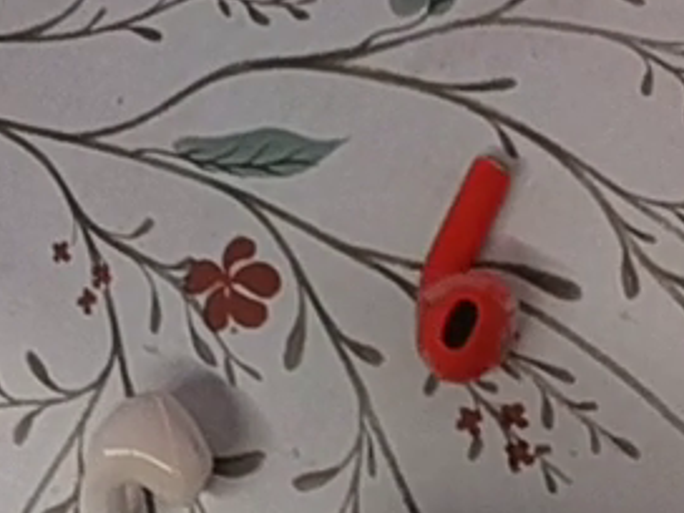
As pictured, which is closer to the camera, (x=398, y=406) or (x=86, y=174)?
(x=398, y=406)

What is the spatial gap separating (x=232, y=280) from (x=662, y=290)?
0.214ft

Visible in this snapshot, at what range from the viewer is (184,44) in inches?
5.71

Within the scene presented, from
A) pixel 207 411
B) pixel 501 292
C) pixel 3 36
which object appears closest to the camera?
pixel 501 292

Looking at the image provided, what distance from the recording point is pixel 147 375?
136 millimetres

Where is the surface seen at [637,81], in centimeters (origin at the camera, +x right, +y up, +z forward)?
(4.4, 2.6, 12.1)

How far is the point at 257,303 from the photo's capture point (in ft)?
0.435

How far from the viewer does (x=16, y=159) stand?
5.98 inches

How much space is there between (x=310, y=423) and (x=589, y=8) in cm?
7.7

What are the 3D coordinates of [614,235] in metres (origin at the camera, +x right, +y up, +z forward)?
(0.039, 0.003, 0.119)

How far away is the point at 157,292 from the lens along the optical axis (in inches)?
5.44

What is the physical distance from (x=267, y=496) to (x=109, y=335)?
0.038m

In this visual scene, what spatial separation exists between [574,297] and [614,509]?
0.031 m

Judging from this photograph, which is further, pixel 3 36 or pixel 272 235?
pixel 3 36

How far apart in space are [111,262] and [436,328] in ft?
0.199

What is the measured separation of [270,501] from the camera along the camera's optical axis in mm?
127

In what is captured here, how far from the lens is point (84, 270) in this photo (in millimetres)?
143

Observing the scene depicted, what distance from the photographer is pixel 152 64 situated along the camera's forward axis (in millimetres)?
146

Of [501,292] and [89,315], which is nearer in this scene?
[501,292]

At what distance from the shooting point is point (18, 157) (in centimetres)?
15.2

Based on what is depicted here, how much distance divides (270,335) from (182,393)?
1.8cm

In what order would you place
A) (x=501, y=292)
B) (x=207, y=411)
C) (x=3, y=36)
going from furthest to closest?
(x=3, y=36) → (x=207, y=411) → (x=501, y=292)

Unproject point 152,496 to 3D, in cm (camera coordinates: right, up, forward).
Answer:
(-3.1, -3.8, 13.3)
